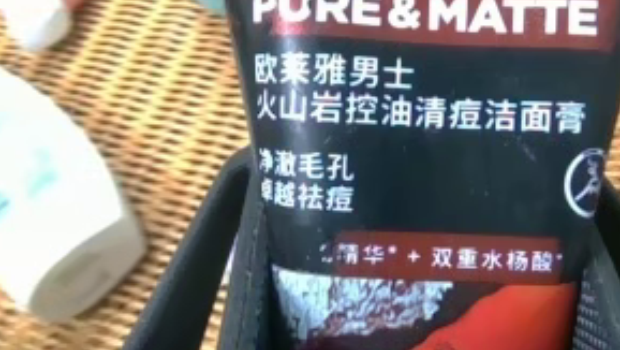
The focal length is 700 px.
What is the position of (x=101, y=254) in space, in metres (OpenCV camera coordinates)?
(-0.075, 0.029, 0.258)

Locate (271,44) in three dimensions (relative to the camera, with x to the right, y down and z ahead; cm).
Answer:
(-0.4, -1.5, 8.3)

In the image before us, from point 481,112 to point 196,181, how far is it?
8.57 inches

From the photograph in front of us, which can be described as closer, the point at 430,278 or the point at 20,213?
the point at 430,278

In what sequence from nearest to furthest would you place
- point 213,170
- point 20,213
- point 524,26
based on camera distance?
point 524,26 < point 20,213 < point 213,170

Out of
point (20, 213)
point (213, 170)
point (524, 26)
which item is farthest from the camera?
point (213, 170)

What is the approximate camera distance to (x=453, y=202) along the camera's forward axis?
8.4 cm

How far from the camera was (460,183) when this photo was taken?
8.3 cm

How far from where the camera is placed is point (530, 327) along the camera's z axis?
0.088 metres

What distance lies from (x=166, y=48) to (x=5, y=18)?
0.279ft

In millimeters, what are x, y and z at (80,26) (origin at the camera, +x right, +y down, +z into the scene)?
(-114, -73, 357)

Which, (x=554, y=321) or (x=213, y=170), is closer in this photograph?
(x=554, y=321)

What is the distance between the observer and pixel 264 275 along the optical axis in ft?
0.303

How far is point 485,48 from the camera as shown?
0.079 m

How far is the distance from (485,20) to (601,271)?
3.6 cm

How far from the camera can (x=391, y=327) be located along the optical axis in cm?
8.8

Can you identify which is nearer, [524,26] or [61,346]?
[524,26]

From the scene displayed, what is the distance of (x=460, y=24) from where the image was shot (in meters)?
0.079

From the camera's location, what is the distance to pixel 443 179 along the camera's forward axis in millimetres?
83

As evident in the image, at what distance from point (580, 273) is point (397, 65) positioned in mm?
37

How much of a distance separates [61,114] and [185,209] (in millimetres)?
62

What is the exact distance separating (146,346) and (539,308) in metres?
0.049

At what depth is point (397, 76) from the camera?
8.1 cm
